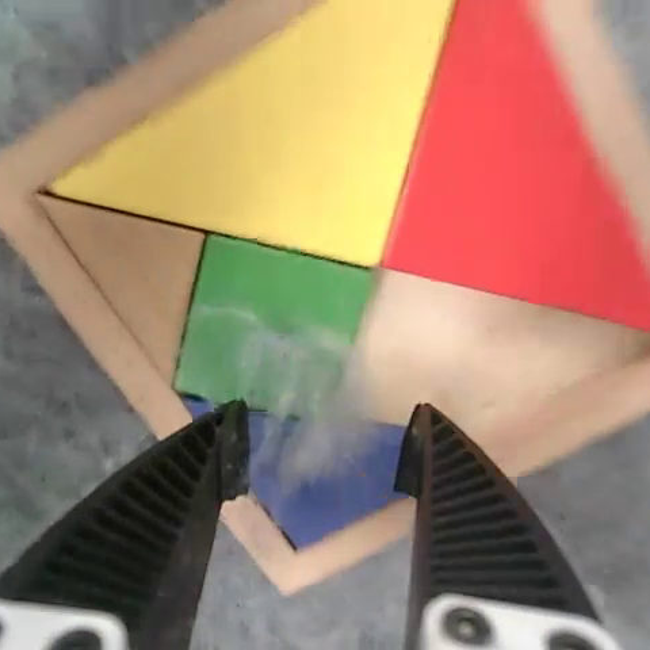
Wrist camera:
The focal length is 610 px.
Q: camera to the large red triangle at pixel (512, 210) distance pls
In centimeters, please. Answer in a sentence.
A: In camera coordinates, the large red triangle at pixel (512, 210) has a depth of 12.8 cm.
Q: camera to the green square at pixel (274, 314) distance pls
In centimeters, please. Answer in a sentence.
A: In camera coordinates, the green square at pixel (274, 314) has a depth of 12.9 cm.
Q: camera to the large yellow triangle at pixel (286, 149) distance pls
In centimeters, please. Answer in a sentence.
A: In camera coordinates, the large yellow triangle at pixel (286, 149) has a depth of 12.2 cm.
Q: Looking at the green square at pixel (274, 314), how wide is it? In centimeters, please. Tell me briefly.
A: The green square at pixel (274, 314) measures 3.6 cm across.
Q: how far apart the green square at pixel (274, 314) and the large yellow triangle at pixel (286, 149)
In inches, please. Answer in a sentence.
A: The 3D distance between the green square at pixel (274, 314) and the large yellow triangle at pixel (286, 149) comes to 1.3 in.
